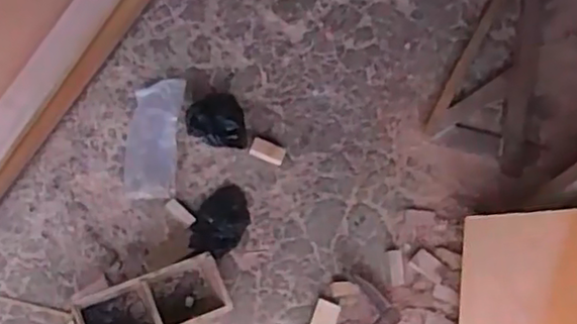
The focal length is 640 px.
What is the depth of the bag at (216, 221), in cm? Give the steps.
Opposite edges: (234, 184), (196, 254)
Real size ≈ 17.5 cm
Size in the image = sqrt((234 - 196)^2 + (254 - 184)^2) = 80 px
Depth = focal length * real size / size in the image = 640 * 17.5 / 80 = 140.0 cm
